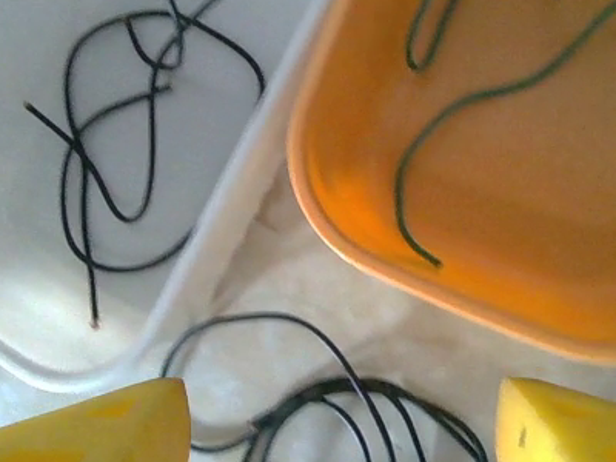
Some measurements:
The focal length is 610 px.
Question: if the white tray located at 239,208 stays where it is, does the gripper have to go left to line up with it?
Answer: yes

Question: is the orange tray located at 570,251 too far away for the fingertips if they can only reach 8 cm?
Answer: yes

